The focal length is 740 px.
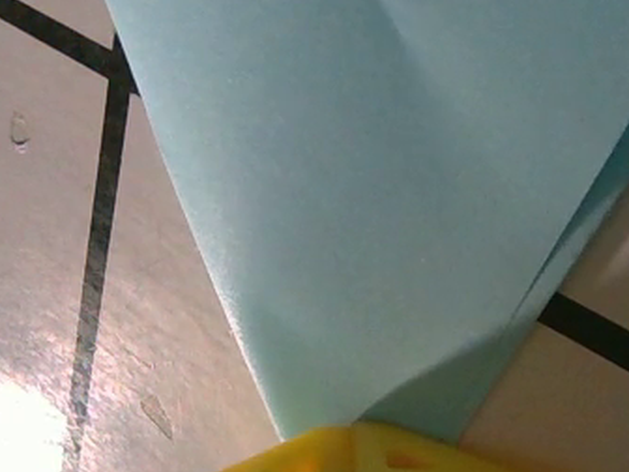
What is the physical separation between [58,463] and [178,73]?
8.3cm

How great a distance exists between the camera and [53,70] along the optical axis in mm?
101

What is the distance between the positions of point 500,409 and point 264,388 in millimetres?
32

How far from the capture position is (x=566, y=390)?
7.6 centimetres

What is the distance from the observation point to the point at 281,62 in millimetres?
80

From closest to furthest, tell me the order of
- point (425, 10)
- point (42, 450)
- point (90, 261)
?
point (425, 10)
point (90, 261)
point (42, 450)

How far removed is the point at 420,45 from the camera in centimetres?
7.0

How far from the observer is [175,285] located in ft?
0.34

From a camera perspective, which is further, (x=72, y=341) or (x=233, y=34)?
(x=72, y=341)

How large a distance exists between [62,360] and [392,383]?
0.06m

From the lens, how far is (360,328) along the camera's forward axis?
0.09m

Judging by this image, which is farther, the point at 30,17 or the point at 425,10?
the point at 30,17

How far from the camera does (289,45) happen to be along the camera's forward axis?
0.257ft

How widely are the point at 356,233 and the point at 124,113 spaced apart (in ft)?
0.12

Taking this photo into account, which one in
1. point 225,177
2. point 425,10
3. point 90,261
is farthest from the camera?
point 90,261

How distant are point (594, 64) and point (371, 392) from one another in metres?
0.05

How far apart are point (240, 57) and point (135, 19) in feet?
0.05

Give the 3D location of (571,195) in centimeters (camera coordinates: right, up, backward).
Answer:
(2.4, 0.4, -6.7)

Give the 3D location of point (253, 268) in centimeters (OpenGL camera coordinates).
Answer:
(-0.8, -0.4, -9.3)

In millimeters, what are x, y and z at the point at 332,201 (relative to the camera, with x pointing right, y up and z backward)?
(2, 4, -83)

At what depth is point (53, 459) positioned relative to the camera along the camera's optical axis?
0.451 ft

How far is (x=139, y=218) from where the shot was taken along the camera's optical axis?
10.2 centimetres
